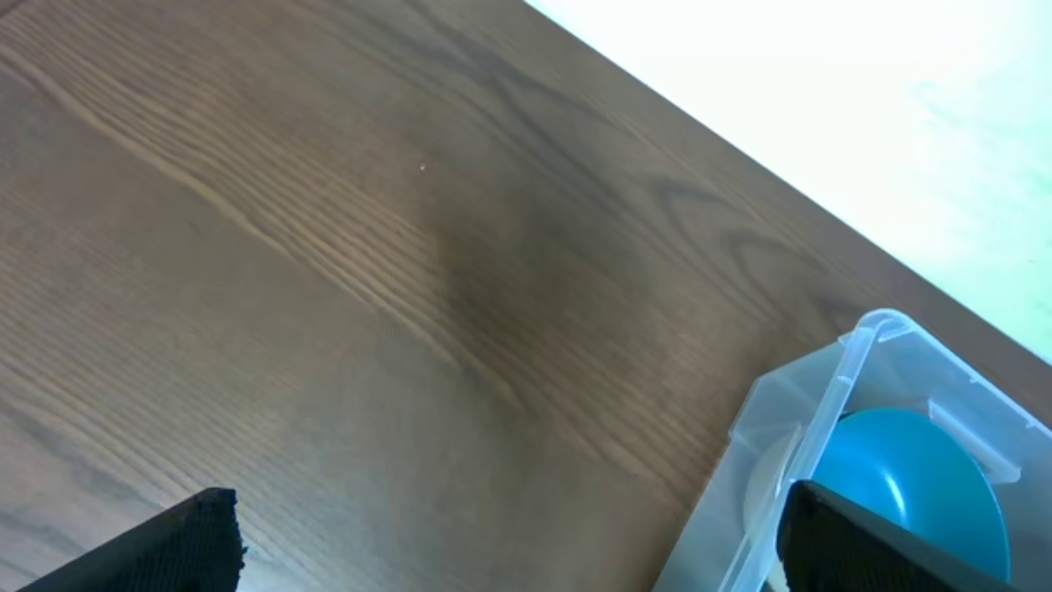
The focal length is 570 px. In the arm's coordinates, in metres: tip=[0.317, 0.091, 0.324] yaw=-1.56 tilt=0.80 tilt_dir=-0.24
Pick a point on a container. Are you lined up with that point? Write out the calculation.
Container: at (887, 366)
Going straight down, the gripper lands at: (378, 498)
Gap right in the image ≈ 0.349 m
Gap up in the image ≈ 0.093 m
Image right, in the arm's axes = (cos(yaw), sin(yaw)) = (cos(-1.56), sin(-1.56)) = (0.011, -1.000)
Image up, in the arm's axes = (-sin(yaw), cos(yaw)) = (1.000, 0.011)
Move = gap right * image right + gap up * image up = 0.349 * (0.011, -1.000) + 0.093 * (1.000, 0.011) = (0.097, -0.348) m
Goal = tip + move = (0.317, 0.091) + (0.097, -0.348) = (0.414, -0.257) m
Distance to move = sqrt(0.097^2 + (-0.348)^2) = 0.361 m
Lined up (within 0.02 m)? 0.361 >= 0.02, so no
